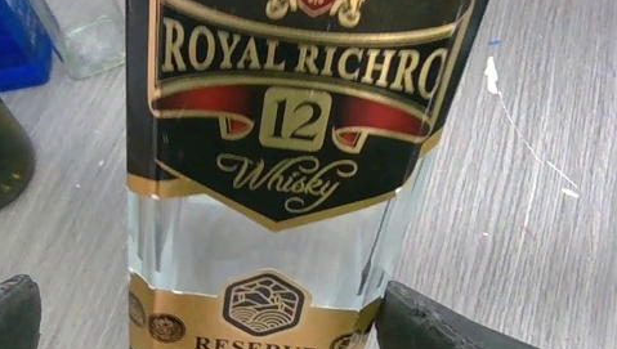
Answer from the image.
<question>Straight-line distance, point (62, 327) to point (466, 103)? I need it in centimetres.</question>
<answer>About 28.1 centimetres</answer>
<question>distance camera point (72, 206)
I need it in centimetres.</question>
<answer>About 33.7 centimetres</answer>
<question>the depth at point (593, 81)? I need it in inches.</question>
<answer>About 14.9 inches</answer>
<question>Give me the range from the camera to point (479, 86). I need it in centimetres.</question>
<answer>About 37.8 centimetres</answer>
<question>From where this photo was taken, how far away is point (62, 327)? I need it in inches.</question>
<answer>About 11.7 inches</answer>
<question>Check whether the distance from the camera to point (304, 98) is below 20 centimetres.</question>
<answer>Yes</answer>
